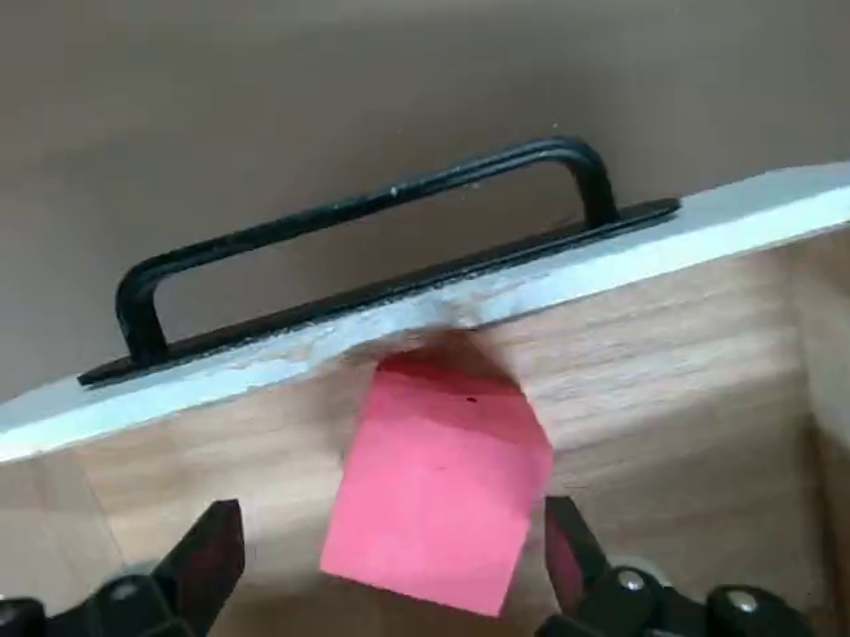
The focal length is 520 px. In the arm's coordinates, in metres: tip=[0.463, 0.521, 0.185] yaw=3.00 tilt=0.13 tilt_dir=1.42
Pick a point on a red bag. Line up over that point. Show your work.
Red bag: at (438, 498)
Spot straight below the gripper: (398, 500)
Error right in the image ≈ 0.012 m
Error up in the image ≈ 0.003 m
Image right, in the arm's axes = (cos(yaw), sin(yaw)) = (cos(3.00), sin(3.00)) = (-0.990, 0.141)
Image up, in the arm's axes = (-sin(yaw), cos(yaw)) = (-0.141, -0.990)
Move = error right × image right + error up × image up = 0.012 × (-0.990, 0.141) + 0.003 × (-0.141, -0.990) = (-0.012, -0.001) m
Target = tip + move = (0.463, 0.521) + (-0.012, -0.001) = (0.451, 0.520) m
Length of the move = √((-0.012)² + (-0.001)²) = 0.012 m
Already lined up (within 0.02 m)? 0.012 < 0.02, so yes
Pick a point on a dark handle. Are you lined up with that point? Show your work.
Dark handle: at (356, 209)
Spot straight below the gripper: (398, 500)
Error right in the image ≈ -0.014 m
Error up in the image ≈ 0.086 m
Image right, in the arm's axes = (cos(yaw), sin(yaw)) = (cos(3.00), sin(3.00)) = (-0.990, 0.141)
Image up, in the arm's axes = (-sin(yaw), cos(yaw)) = (-0.141, -0.990)
Move = error right × image right + error up × image up = -0.014 × (-0.990, 0.141) + 0.086 × (-0.141, -0.990) = (0.002, -0.087) m
Target = tip + move = (0.463, 0.521) + (0.002, -0.087) = (0.465, 0.434) m
Length of the move = √(0.002² + (-0.087)²) = 0.087 m
Lined up (within 0.02 m)? 0.087 ≥ 0.02, so no
